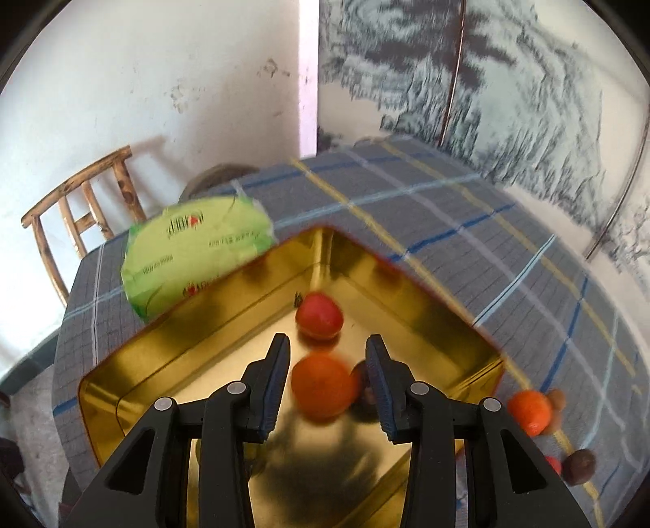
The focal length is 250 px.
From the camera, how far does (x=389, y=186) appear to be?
1.153ft

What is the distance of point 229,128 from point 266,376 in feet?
2.948

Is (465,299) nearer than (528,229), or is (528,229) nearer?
(465,299)

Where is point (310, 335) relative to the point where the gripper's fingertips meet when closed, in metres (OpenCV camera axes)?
(-0.012, 0.007, 0.046)

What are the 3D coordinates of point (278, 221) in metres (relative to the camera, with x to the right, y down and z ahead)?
(-0.055, -0.062, 0.279)

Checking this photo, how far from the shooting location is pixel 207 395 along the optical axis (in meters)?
0.149

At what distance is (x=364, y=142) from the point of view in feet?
1.586

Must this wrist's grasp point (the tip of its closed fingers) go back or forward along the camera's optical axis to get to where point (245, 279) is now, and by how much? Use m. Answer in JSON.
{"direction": "forward", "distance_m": 0.043}

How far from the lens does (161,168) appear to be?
64.9 centimetres

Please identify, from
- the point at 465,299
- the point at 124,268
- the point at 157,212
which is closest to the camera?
the point at 124,268

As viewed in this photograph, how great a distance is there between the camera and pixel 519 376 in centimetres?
16.2

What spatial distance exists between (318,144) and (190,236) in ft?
2.869

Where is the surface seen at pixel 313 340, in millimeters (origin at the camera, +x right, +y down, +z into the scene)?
(-10, 49, 186)

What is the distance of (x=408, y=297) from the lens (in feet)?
0.572

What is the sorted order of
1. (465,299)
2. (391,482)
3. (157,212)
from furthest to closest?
(157,212)
(465,299)
(391,482)

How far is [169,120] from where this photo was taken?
56.3cm

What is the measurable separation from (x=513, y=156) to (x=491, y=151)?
0.190 feet

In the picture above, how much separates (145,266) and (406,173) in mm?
400

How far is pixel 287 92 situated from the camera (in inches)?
29.38

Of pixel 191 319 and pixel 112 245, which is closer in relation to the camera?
pixel 191 319

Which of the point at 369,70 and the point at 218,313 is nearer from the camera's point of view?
the point at 218,313

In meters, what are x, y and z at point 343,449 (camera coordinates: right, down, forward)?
(0.011, 0.113, 0.133)

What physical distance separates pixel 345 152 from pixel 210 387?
0.434m

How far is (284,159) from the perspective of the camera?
949 mm

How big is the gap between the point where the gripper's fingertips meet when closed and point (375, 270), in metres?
0.079

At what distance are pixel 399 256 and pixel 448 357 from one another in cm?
11.7

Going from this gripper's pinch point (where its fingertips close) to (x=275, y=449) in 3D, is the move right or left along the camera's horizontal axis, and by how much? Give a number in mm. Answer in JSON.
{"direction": "left", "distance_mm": 34}
